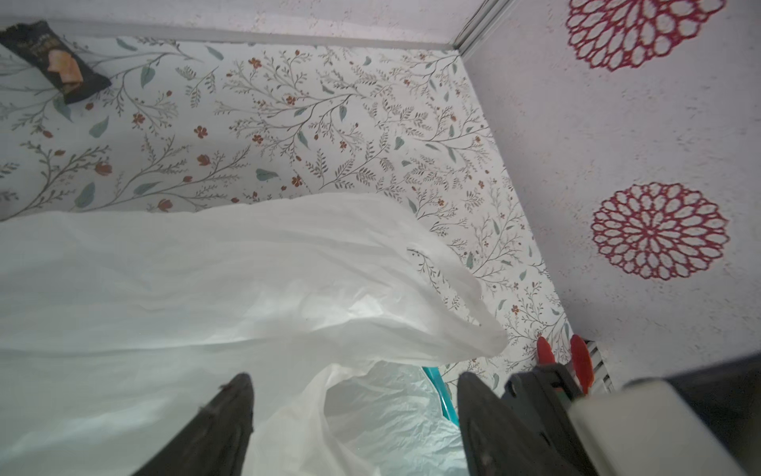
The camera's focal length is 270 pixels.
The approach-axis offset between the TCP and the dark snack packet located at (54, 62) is 27.3cm.
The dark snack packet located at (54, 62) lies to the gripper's left.
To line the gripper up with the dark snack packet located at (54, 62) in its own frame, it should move 33.3cm to the left and 11.7cm up.
